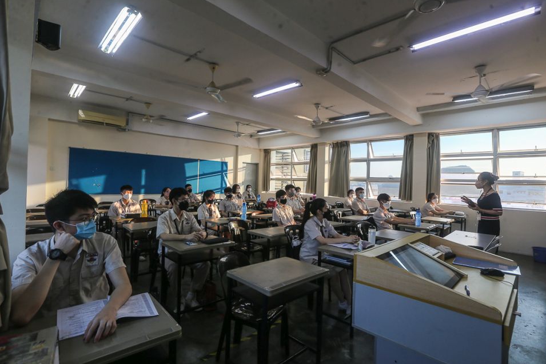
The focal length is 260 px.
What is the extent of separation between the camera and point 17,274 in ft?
4.05

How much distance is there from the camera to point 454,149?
670cm

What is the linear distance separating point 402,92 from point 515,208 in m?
3.62

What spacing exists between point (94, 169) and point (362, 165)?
7.79 m

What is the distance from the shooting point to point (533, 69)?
4.03 meters

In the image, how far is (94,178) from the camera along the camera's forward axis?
7.12 m

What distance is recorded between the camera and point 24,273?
4.09 ft

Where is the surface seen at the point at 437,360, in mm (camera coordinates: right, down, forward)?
(829, 898, 1321)

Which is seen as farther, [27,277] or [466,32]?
[466,32]

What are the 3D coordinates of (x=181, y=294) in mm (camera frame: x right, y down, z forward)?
(-1087, 1339, 3118)

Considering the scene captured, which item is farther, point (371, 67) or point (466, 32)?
point (371, 67)

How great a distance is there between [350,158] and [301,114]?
2.52 m

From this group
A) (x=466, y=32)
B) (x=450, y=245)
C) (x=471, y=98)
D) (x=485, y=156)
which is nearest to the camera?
(x=450, y=245)

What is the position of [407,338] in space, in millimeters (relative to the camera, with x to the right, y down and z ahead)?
(736, 856, 1439)

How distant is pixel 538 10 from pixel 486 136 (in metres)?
4.45

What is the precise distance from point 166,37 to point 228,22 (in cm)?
130

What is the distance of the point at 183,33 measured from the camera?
3.25 metres

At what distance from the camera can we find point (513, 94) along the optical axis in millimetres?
4519

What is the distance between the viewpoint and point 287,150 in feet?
35.1

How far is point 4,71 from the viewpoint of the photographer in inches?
40.2

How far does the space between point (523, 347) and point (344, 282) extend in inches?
60.7

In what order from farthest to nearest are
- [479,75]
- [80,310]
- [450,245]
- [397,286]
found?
[479,75], [450,245], [397,286], [80,310]

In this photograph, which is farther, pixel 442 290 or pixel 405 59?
pixel 405 59
